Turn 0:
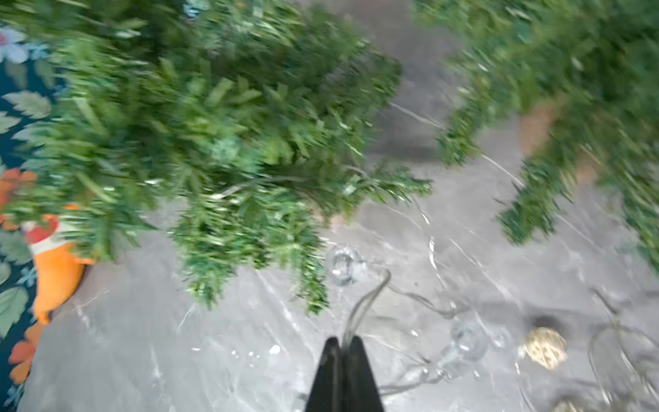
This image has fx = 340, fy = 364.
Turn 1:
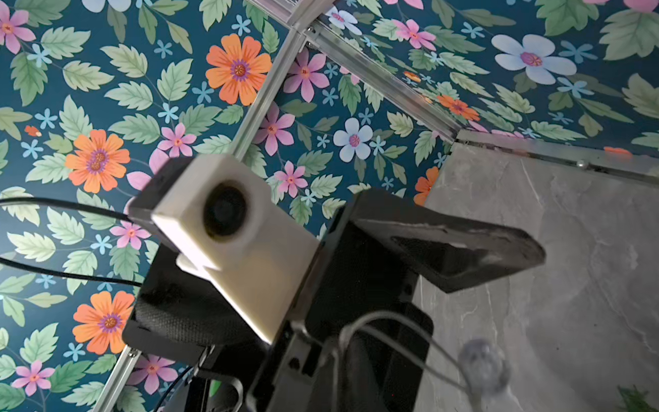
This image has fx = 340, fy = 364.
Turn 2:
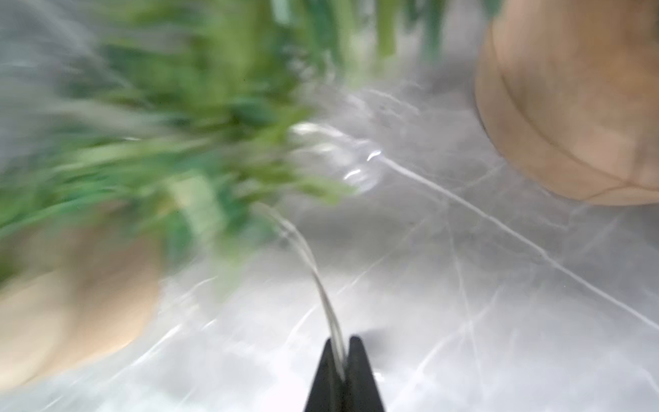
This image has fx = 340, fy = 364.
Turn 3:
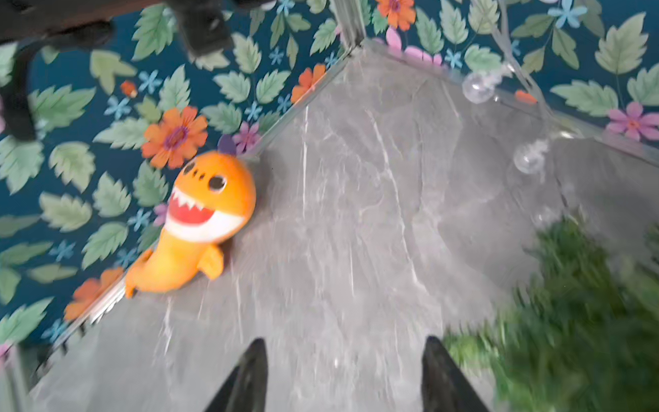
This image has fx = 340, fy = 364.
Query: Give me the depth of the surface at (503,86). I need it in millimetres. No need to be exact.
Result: 496 millimeters or so.
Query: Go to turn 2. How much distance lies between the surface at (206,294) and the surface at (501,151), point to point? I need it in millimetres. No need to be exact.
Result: approx 166 millimeters
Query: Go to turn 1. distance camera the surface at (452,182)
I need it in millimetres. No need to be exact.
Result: Estimated at 660 millimeters.
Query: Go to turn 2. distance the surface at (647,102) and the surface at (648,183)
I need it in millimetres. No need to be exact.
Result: ~24 millimeters
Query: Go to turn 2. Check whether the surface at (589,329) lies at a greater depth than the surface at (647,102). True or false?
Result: true
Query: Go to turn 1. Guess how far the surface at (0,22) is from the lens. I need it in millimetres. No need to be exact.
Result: 500 millimeters, roughly.
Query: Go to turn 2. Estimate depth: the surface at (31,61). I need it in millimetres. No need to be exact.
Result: 245 millimeters from the camera.
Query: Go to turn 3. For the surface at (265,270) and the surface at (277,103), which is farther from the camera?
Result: My answer is the surface at (277,103).
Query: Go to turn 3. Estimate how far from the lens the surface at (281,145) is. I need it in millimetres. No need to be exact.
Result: The camera is 568 millimeters from the surface at (281,145).
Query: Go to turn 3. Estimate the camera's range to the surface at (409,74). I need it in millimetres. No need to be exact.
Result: I'd estimate 562 millimeters.
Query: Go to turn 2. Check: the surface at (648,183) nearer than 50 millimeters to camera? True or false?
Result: false
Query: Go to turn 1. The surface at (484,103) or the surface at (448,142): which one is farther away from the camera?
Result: Looks like the surface at (448,142).
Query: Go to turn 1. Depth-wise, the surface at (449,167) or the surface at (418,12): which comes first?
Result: The surface at (418,12) is closest.
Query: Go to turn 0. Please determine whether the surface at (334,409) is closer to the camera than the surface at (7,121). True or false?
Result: true
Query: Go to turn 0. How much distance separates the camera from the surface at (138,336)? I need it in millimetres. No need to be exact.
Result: About 552 millimeters.
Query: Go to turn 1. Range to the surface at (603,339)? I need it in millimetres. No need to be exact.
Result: 369 millimeters from the camera.
